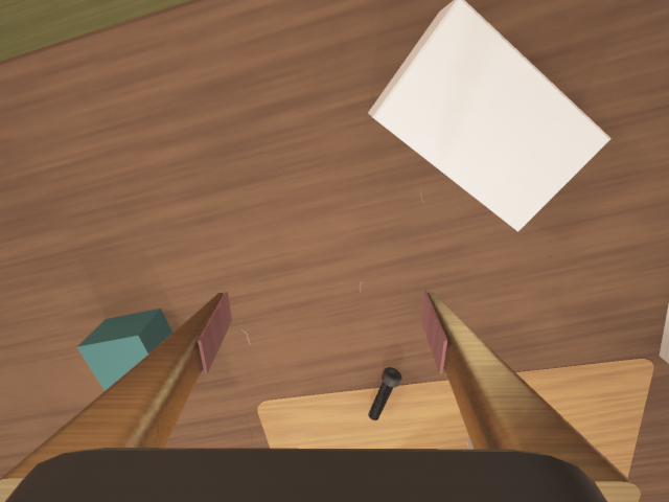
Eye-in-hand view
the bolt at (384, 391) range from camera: 23.7 centimeters
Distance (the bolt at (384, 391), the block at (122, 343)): 16.0 centimeters
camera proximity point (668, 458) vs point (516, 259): point (516, 259)
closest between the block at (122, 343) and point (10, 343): the block at (122, 343)
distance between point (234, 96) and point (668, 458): 38.8 centimeters
